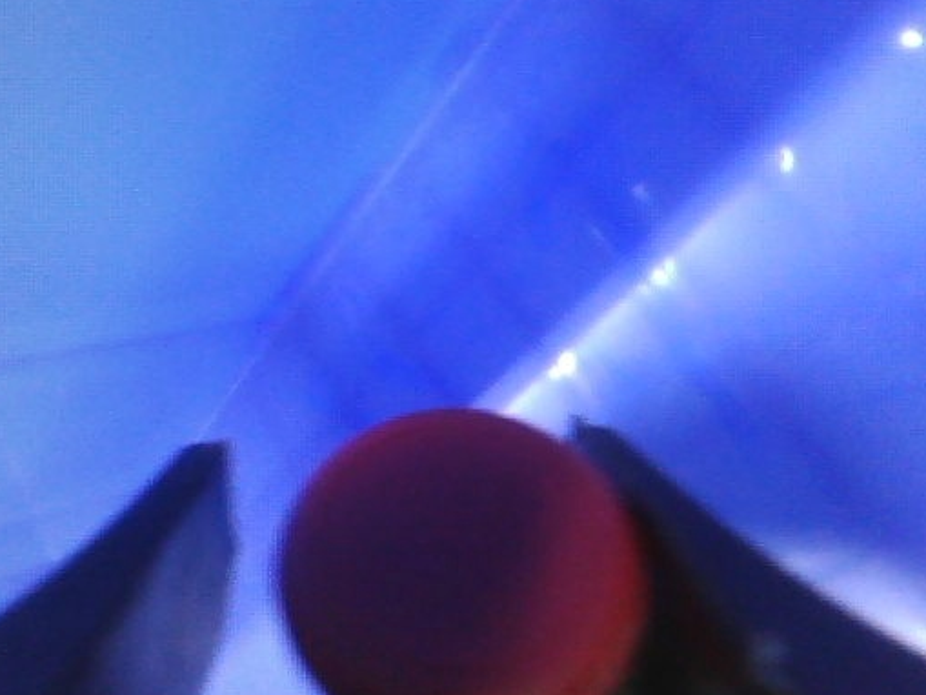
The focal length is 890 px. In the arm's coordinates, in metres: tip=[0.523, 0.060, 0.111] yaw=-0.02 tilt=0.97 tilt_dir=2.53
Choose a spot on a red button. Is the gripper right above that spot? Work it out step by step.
Red button: pixel (463, 559)
Where the gripper would land: (403, 503)
Error right in the picture ≈ 0.023 m
Error up in the picture ≈ -0.002 m
Picture right, in the arm's axes = (cos(yaw), sin(yaw)) = (cos(-0.02), sin(-0.02)) = (1.000, -0.020)
Picture up, in the arm's axes = (-sin(yaw), cos(yaw)) = (0.020, 1.000)
Move = error right × picture right + error up × picture up = 0.023 × (1.000, -0.020) + (-0.002) × (0.020, 1.000) = (0.023, -0.002) m
Target = tip + move = (0.523, 0.060) + (0.023, -0.002) = (0.546, 0.058) m
Distance to move = √(0.023² + (-0.002)²) = 0.023 m
Lined up (within 0.02 m)? 0.023 ≥ 0.02, so no
